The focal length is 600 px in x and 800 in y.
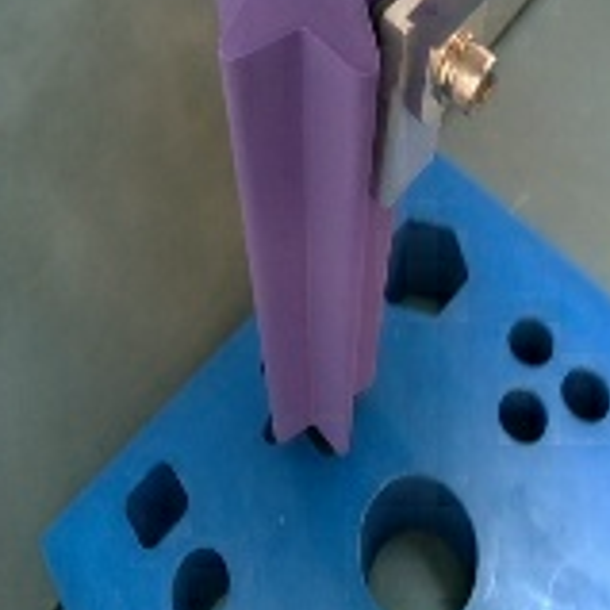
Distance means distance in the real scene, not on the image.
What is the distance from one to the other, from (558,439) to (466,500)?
0.04 m

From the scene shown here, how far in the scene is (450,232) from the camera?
0.29 meters

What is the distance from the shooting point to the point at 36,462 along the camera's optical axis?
0.28m

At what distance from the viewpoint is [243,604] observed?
23.0cm

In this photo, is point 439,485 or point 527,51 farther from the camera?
point 527,51

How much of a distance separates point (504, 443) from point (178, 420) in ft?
0.45

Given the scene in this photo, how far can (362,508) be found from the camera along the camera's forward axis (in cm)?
23.8

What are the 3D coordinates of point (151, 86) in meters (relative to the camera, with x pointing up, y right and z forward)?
(0.082, -0.077, 0.294)

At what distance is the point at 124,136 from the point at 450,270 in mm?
168

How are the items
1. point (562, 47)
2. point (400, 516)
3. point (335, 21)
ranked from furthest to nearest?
1. point (562, 47)
2. point (400, 516)
3. point (335, 21)

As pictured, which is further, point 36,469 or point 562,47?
point 562,47

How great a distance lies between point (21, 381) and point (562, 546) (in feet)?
0.75

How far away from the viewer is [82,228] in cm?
28.2

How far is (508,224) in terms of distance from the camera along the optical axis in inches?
11.14

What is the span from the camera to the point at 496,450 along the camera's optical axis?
0.24 meters

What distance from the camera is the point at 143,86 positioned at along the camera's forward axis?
0.959 feet

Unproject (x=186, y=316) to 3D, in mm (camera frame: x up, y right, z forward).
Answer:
(-4, -61, 308)
